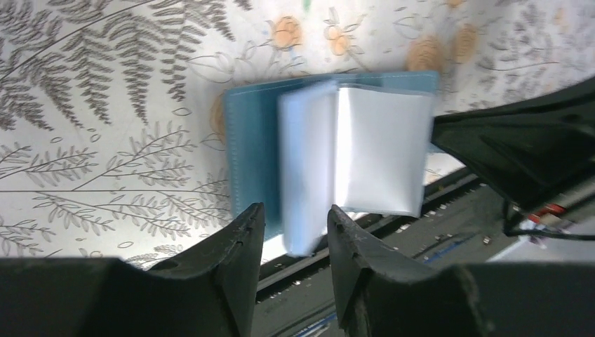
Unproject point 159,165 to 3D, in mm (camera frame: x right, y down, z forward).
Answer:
(-82, -4, 177)

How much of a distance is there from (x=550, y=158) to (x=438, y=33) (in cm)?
11.6

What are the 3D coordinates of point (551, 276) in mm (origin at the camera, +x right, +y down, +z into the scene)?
(28, 11, 33)

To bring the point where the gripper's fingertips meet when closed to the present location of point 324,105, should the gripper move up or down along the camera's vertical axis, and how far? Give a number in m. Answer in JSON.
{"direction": "up", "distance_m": 0.058}

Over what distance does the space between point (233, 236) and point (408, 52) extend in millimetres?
194

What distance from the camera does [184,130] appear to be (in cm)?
17.6

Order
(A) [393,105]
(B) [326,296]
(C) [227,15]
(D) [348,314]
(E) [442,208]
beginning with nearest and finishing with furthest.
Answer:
(D) [348,314] → (C) [227,15] → (A) [393,105] → (B) [326,296] → (E) [442,208]

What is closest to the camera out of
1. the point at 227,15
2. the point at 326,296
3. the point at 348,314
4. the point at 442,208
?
the point at 348,314

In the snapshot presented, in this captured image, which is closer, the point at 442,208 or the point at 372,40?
the point at 372,40

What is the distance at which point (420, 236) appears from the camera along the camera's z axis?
30.4 centimetres

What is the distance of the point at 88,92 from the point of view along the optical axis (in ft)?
0.493

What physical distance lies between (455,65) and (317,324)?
0.847ft

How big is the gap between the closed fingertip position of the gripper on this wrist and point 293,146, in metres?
0.037

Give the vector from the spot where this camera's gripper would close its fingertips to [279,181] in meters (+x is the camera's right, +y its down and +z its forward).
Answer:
(-0.010, -0.012, 0.049)

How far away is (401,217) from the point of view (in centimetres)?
28.9

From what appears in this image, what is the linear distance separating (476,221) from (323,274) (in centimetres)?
19.3

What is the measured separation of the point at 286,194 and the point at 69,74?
0.410 ft

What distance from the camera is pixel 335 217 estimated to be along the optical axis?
4.82 inches

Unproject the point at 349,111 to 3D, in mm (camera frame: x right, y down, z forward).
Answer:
(33, -39, 196)

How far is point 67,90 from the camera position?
147 mm

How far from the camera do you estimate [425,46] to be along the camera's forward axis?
226 millimetres

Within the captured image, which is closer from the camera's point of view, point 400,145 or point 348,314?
point 348,314

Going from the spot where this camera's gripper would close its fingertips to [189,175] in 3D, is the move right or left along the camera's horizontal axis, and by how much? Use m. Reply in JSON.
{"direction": "left", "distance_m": 0.065}

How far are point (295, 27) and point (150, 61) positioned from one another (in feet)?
0.278

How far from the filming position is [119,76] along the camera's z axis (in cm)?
15.4

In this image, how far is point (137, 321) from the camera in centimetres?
4.1

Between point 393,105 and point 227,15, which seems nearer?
point 227,15
